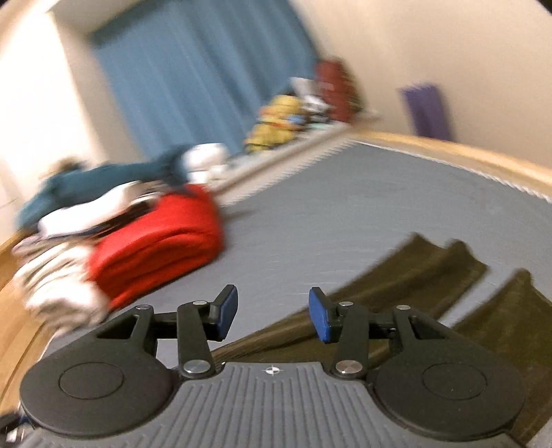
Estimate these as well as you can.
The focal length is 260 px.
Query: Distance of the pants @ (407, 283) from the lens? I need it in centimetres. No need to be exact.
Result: Roughly 39 cm
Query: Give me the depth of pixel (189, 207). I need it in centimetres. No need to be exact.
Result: Roughly 93 cm
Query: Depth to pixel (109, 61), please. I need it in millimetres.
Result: Roughly 1414 mm
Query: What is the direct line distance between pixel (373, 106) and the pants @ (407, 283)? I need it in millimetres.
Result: Roughly 1285 mm
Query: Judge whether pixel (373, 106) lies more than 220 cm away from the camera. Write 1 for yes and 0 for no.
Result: 0
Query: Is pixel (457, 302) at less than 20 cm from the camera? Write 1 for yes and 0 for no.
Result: 0
